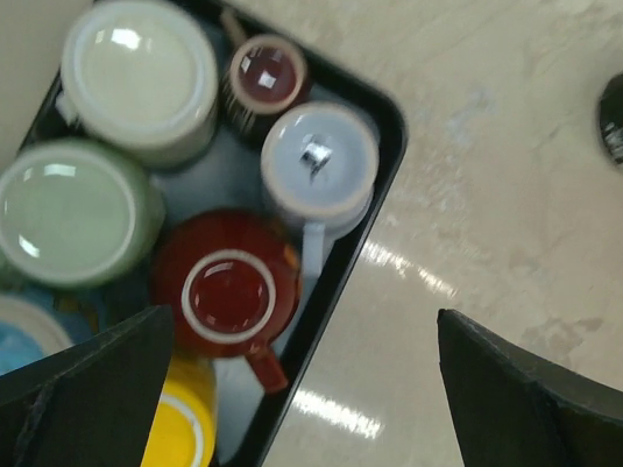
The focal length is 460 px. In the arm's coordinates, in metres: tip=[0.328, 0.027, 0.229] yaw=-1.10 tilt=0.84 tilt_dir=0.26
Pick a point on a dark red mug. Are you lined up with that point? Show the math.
Dark red mug: at (226, 273)
Going straight down, the gripper lands at: (262, 277)
Error right in the picture ≈ -0.021 m
Error up in the picture ≈ 0.003 m
Picture right, in the arm's axes = (cos(yaw), sin(yaw)) = (cos(-1.10), sin(-1.10)) = (0.454, -0.891)
Picture up, in the arm's axes = (-sin(yaw), cos(yaw)) = (0.891, 0.454)
Move = error right × picture right + error up × picture up = -0.021 × (0.454, -0.891) + 0.003 × (0.891, 0.454) = (-0.007, 0.020) m
Goal = tip + move = (0.328, 0.027) + (-0.007, 0.020) = (0.321, 0.047) m
Length of the move = √((-0.007)² + 0.020²) = 0.021 m
Lined up (within 0.02 m)? 0.021 ≥ 0.02, so no
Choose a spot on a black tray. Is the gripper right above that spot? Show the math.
Black tray: at (253, 414)
Going straight down, the gripper lands at: (262, 277)
Error right in the picture ≈ 0.001 m
Error up in the picture ≈ -0.119 m
Picture right, in the arm's axes = (cos(yaw), sin(yaw)) = (cos(-1.10), sin(-1.10)) = (0.454, -0.891)
Picture up, in the arm's axes = (-sin(yaw), cos(yaw)) = (0.891, 0.454)
Move = error right × picture right + error up × picture up = 0.001 × (0.454, -0.891) + (-0.119) × (0.891, 0.454) = (-0.106, -0.055) m
Goal = tip + move = (0.328, 0.027) + (-0.106, -0.055) = (0.222, -0.028) m
Length of the move = √((-0.106)² + (-0.055)²) = 0.119 m
Lined up (within 0.02 m)? 0.119 ≥ 0.02, so no
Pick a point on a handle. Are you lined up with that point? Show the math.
Handle: at (312, 256)
Going straight down, the gripper lands at: (262, 277)
Error right in the picture ≈ 0.036 m
Error up in the picture ≈ 0.011 m
Picture right, in the arm's axes = (cos(yaw), sin(yaw)) = (cos(-1.10), sin(-1.10)) = (0.454, -0.891)
Picture up, in the arm's axes = (-sin(yaw), cos(yaw)) = (0.891, 0.454)
Move = error right × picture right + error up × picture up = 0.036 × (0.454, -0.891) + 0.011 × (0.891, 0.454) = (0.026, -0.027) m
Goal = tip + move = (0.328, 0.027) + (0.026, -0.027) = (0.354, 0.000) m
Length of the move = √(0.026² + (-0.027)²) = 0.037 m
Lined up (within 0.02 m)? 0.037 ≥ 0.02, so no
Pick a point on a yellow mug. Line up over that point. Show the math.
Yellow mug: at (179, 447)
Going straight down, the gripper lands at: (262, 277)
Error right in the picture ≈ -0.049 m
Error up in the picture ≈ -0.101 m
Picture right, in the arm's axes = (cos(yaw), sin(yaw)) = (cos(-1.10), sin(-1.10)) = (0.454, -0.891)
Picture up, in the arm's axes = (-sin(yaw), cos(yaw)) = (0.891, 0.454)
Move = error right × picture right + error up × picture up = -0.049 × (0.454, -0.891) + (-0.101) × (0.891, 0.454) = (-0.112, -0.002) m
Goal = tip + move = (0.328, 0.027) + (-0.112, -0.002) = (0.216, 0.025) m
Length of the move = √((-0.112)² + (-0.002)²) = 0.112 m
Already lined up (within 0.02 m)? 0.112 ≥ 0.02, so no
